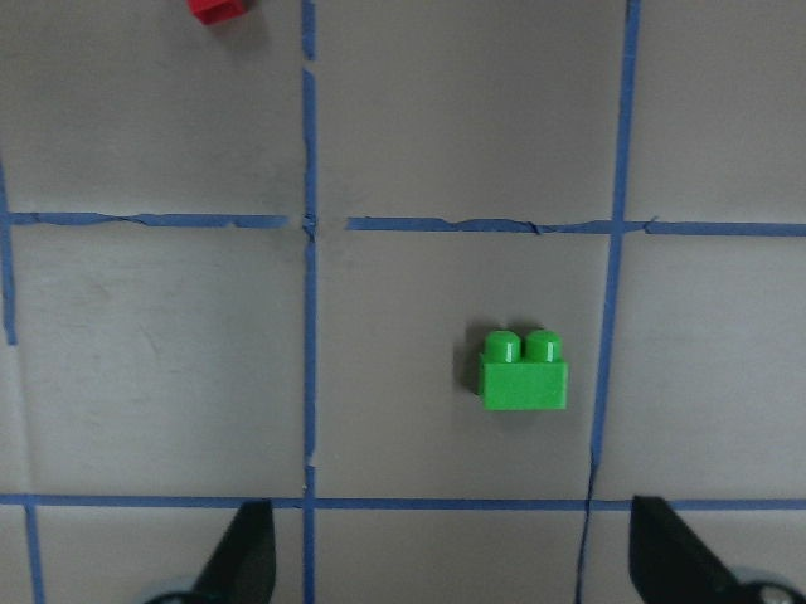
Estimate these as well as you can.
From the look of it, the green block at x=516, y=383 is 447 millimeters from the camera.
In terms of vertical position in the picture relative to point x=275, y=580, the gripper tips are further up.
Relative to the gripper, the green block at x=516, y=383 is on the right.
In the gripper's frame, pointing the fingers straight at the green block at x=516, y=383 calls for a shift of 72 millimeters right and 36 millimeters down.
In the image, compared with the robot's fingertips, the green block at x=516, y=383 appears higher.
